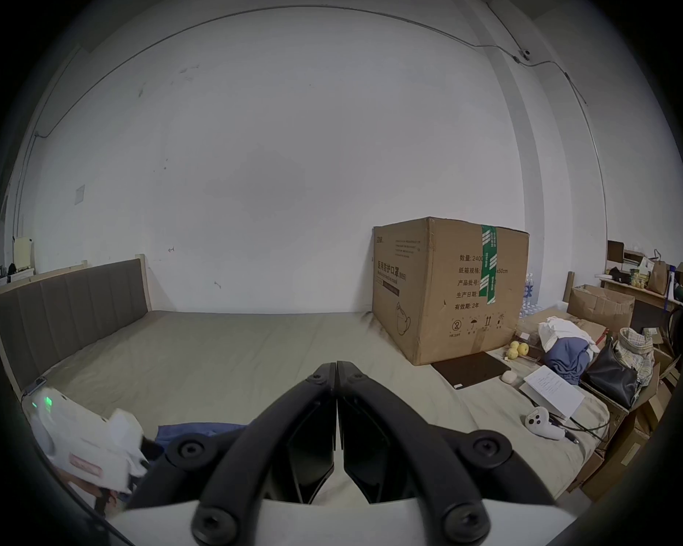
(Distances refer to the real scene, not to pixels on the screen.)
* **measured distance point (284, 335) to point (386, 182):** 99 centimeters
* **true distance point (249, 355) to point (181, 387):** 28 centimeters
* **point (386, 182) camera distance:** 114 centimeters
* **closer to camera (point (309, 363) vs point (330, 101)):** Point (309, 363)
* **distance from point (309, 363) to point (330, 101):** 142 centimeters
